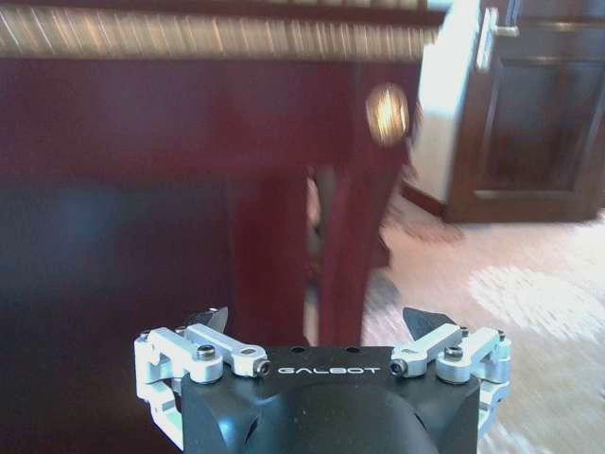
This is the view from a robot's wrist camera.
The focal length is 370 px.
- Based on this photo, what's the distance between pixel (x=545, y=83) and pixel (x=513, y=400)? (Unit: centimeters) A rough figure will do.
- 148 cm
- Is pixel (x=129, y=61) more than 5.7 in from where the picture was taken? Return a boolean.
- true
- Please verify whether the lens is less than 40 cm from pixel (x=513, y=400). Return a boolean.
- false
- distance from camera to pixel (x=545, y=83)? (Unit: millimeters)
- Estimated at 1692 mm.
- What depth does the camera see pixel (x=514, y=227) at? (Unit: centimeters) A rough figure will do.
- Pixel (x=514, y=227) sits about 190 cm away.
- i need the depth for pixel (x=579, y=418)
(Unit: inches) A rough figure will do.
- 34 in.
